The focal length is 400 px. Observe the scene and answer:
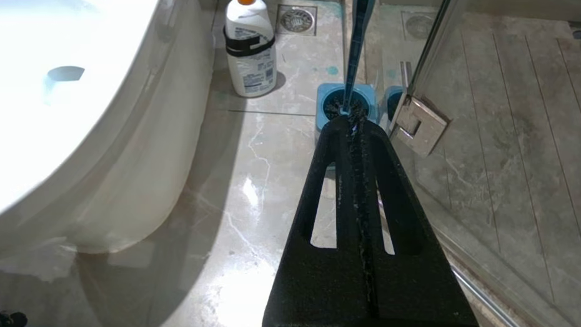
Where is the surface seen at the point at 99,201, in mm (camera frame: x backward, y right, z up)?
(-505, -232, -46)

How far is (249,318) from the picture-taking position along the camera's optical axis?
65.9cm

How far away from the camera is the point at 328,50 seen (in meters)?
0.898

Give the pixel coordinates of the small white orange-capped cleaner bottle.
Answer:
(248, 45)

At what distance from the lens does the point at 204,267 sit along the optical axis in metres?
0.702

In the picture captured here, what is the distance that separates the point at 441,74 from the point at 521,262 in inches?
16.02

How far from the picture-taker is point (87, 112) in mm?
382

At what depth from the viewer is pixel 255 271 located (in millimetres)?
691

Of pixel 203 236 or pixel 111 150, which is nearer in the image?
pixel 111 150

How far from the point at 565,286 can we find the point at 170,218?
67.7 cm

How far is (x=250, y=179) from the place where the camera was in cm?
77.0

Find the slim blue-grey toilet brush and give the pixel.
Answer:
[358,35]

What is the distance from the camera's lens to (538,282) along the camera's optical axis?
633 mm

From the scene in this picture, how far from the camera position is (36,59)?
2.010 ft

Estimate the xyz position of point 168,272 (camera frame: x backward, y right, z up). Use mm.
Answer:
(-702, -206, -184)

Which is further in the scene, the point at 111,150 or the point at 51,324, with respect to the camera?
the point at 51,324

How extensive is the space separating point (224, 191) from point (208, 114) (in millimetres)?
181

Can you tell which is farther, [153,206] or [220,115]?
[220,115]

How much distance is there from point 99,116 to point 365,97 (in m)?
0.402
